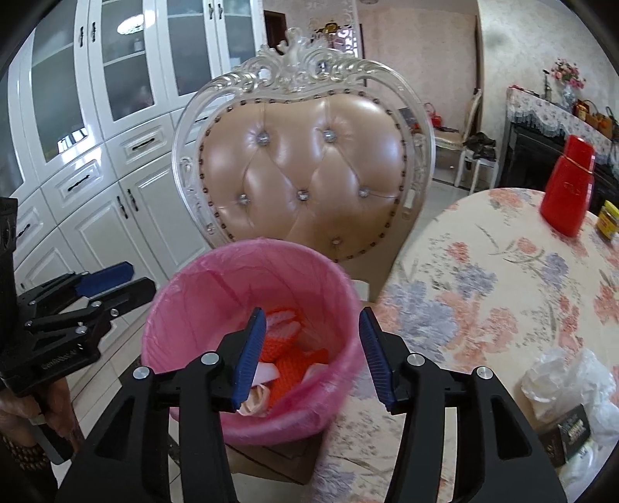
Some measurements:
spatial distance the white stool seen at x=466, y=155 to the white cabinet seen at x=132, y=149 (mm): 2593
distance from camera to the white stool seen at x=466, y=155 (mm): 1797
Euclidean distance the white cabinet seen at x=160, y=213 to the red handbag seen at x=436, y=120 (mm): 3639
